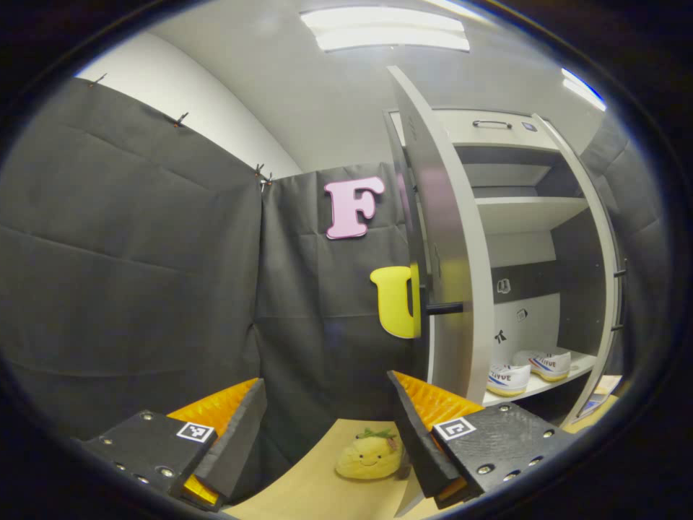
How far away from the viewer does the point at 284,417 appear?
78.5cm

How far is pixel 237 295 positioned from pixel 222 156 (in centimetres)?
78.8

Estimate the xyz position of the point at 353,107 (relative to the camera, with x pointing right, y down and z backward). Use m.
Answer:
(0.107, -1.601, -1.697)

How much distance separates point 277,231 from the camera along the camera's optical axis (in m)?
1.101

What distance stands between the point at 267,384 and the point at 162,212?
92.1 cm

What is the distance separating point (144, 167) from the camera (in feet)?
1.677

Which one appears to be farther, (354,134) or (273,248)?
(354,134)

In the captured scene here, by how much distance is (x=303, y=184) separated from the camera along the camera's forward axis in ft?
3.798

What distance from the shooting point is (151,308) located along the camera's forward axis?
20.22 inches

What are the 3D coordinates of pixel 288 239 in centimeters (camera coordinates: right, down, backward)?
(-27.6, -11.2, -107.1)

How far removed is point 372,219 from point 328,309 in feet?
1.558

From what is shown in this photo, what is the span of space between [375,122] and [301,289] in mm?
1982

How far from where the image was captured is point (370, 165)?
3.541ft

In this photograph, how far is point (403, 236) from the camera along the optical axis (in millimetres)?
924

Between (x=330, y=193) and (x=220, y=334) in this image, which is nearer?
(x=220, y=334)

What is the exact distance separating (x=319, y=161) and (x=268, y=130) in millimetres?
782

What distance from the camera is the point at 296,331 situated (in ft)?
2.999

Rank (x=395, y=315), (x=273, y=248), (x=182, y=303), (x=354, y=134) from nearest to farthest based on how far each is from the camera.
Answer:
1. (x=182, y=303)
2. (x=395, y=315)
3. (x=273, y=248)
4. (x=354, y=134)

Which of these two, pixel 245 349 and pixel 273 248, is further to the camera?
pixel 273 248

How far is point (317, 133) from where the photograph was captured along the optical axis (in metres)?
2.070

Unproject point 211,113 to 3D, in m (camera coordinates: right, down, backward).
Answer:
(-0.874, -1.143, -1.058)

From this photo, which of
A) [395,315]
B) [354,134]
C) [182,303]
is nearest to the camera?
[182,303]

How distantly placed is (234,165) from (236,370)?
44.35 inches
